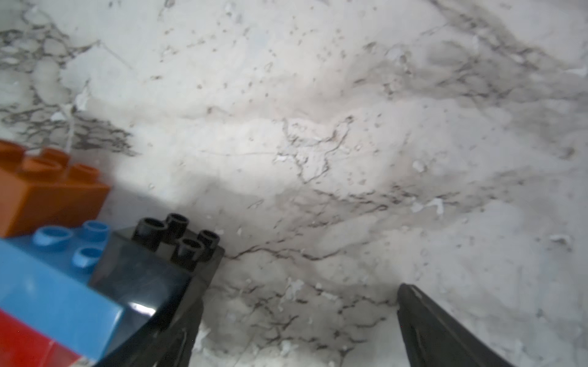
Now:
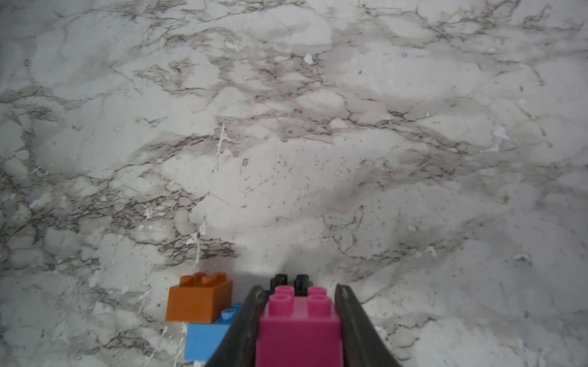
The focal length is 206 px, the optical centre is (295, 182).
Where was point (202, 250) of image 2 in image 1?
[78, 135]
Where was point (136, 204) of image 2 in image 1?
out of view
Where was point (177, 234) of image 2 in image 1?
[37, 100]
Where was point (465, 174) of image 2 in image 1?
[522, 101]
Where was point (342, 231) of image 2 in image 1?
[310, 150]
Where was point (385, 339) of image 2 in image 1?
[339, 311]
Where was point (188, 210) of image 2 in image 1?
[60, 64]
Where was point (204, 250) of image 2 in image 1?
[81, 135]
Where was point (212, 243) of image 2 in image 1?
[95, 127]
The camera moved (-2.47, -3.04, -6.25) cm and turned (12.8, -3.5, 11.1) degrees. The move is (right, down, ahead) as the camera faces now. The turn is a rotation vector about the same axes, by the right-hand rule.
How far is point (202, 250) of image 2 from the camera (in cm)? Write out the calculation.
Same point in image 1: (78, 135)
Lens distortion: small
Corrected for the turn = (78, 135) rotated by (-12.8, 3.5, -11.1) degrees = (103, 221)
Disparity in x = 103 − 202 = -99 px
Pixels from centre = 103 − 295 = -192 px
Depth = (focal length × move right − pixels from centre × move ahead) / disparity = (206 × (-2.47) − (-192) × (-6.25)) / (-99) = (-508.82 − 1200) / (-99) = -1708.82 / (-99) = 17.3 cm
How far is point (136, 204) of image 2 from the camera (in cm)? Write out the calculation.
Same point in image 1: out of view, so can't triangulate
Depth by eye ≈ 18.7 cm
